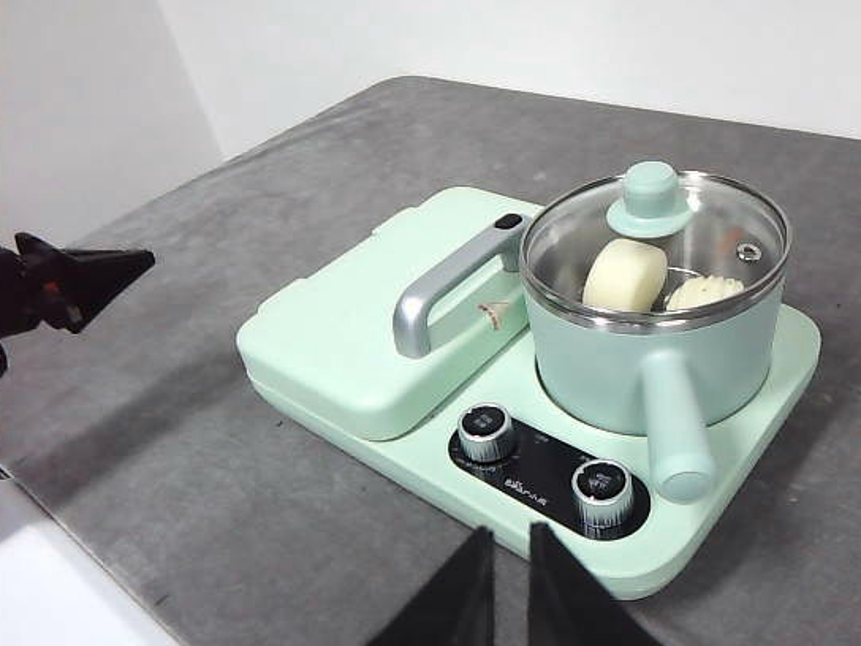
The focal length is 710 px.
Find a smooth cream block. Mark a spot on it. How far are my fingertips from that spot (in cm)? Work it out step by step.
Where the fingertips would meet: pixel (513, 549), depth: about 12.3 cm
Smooth cream block: pixel (622, 276), depth: about 44.1 cm
Ahead = object depth - fingertip depth = 44.1 - 12.3 = 31.8 cm
Right of the fingertips: about 7.0 cm
Down from the fingertips: about -9.3 cm
Total distance = sqrt(ahead^2 + right^2 + down^2) = sqrt(31.8^2 + 7.0^2 + (-9.3)^2) = 33.9 cm
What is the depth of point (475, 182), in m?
0.83
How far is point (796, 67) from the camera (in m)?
0.77
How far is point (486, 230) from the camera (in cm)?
49.4
